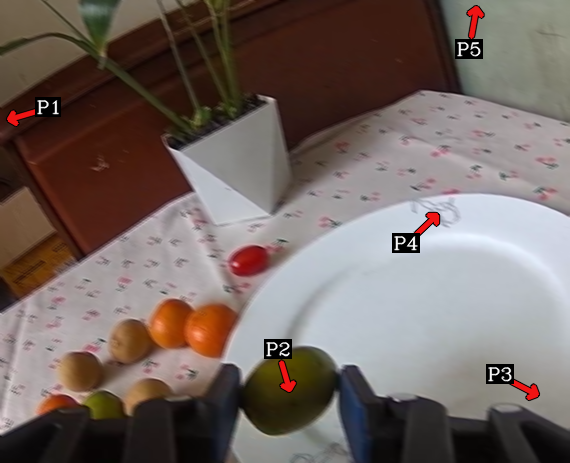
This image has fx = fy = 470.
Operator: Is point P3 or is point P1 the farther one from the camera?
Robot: It would be point P1.
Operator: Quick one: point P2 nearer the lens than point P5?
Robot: Yes
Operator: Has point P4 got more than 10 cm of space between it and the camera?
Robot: Yes
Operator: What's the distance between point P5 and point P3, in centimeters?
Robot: Approximately 40.0 cm.
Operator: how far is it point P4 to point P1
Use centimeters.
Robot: roughly 35.4 cm
